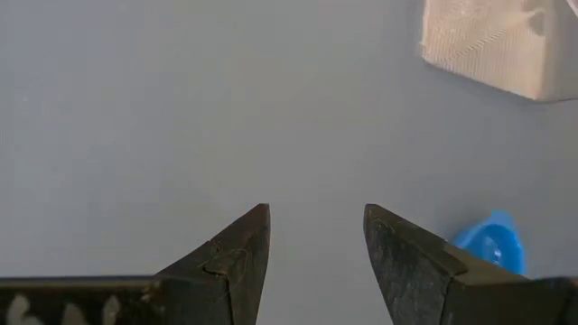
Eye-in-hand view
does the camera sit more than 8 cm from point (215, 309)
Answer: No.
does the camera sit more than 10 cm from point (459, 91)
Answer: Yes.
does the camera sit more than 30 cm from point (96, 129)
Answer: No.
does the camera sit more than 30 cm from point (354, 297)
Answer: No.
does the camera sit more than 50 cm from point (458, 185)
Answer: No.
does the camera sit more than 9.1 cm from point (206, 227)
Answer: Yes.
